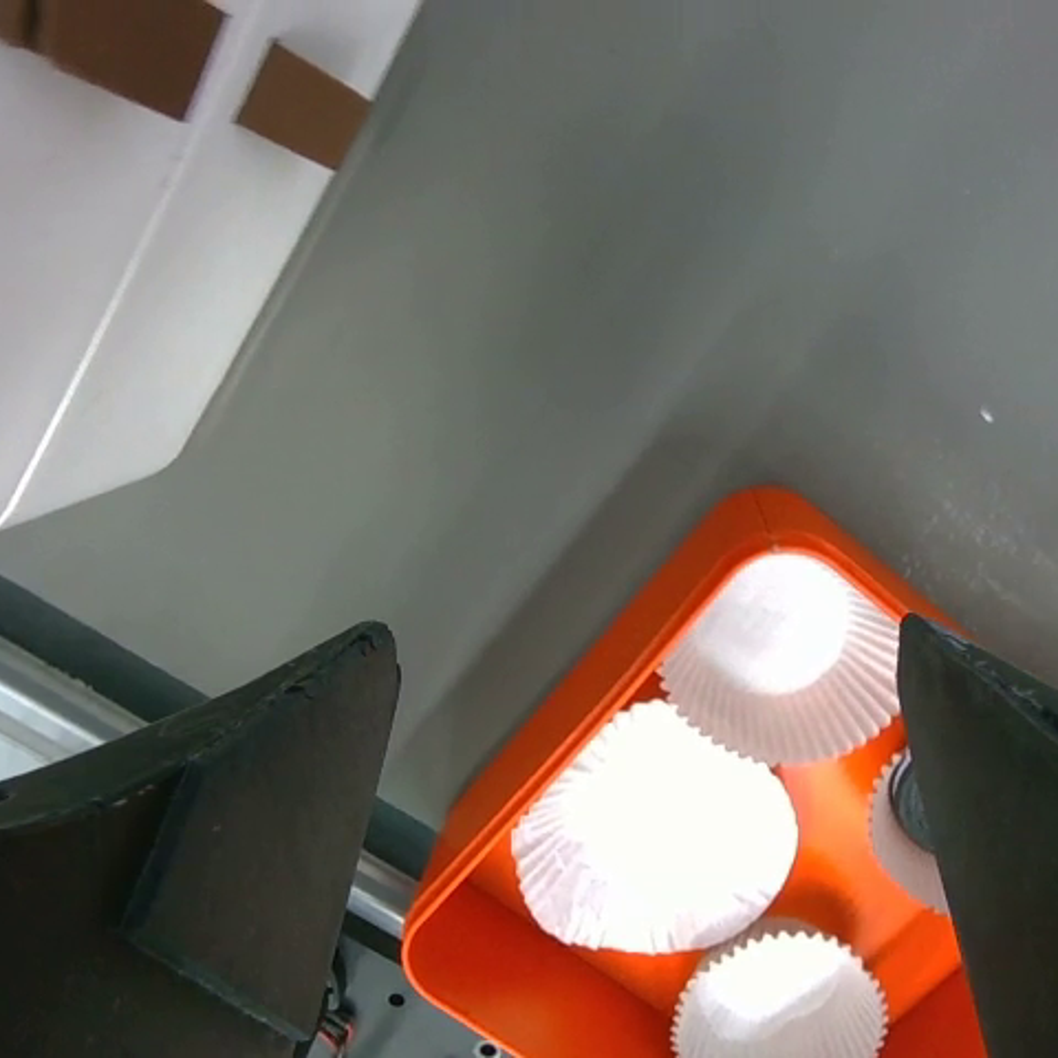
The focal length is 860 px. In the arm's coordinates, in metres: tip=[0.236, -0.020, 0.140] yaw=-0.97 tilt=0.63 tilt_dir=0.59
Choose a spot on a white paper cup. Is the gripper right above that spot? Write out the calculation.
White paper cup: at (657, 847)
Going straight down, the gripper lands at: (644, 494)
Gap right in the picture ≈ 0.004 m
Gap up in the picture ≈ -0.123 m
Picture right, in the arm's axes = (cos(yaw), sin(yaw)) = (cos(-0.97), sin(-0.97)) = (0.565, -0.825)
Picture up, in the arm's axes = (-sin(yaw), cos(yaw)) = (0.825, 0.565)
Move = gap right * picture right + gap up * picture up = 0.004 * (0.565, -0.825) + (-0.123) * (0.825, 0.565) = (-0.099, -0.073) m
Target = tip + move = (0.236, -0.020) + (-0.099, -0.073) = (0.137, -0.093) m
Distance to move = sqrt((-0.099)^2 + (-0.073)^2) = 0.123 m
Lined up (within 0.02 m)? 0.123 >= 0.02, so no
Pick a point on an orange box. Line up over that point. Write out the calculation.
Orange box: at (545, 997)
Going straight down, the gripper lands at: (644, 494)
Gap right in the picture ≈ -0.034 m
Gap up in the picture ≈ -0.170 m
Picture right, in the arm's axes = (cos(yaw), sin(yaw)) = (cos(-0.97), sin(-0.97)) = (0.565, -0.825)
Picture up, in the arm's axes = (-sin(yaw), cos(yaw)) = (0.825, 0.565)
Move = gap right * picture right + gap up * picture up = -0.034 * (0.565, -0.825) + (-0.170) * (0.825, 0.565) = (-0.159, -0.068) m
Target = tip + move = (0.236, -0.020) + (-0.159, -0.068) = (0.077, -0.088) m
Distance to move = sqrt((-0.159)^2 + (-0.068)^2) = 0.173 m
Lined up to begin with (within 0.02 m)? 0.173 >= 0.02, so no
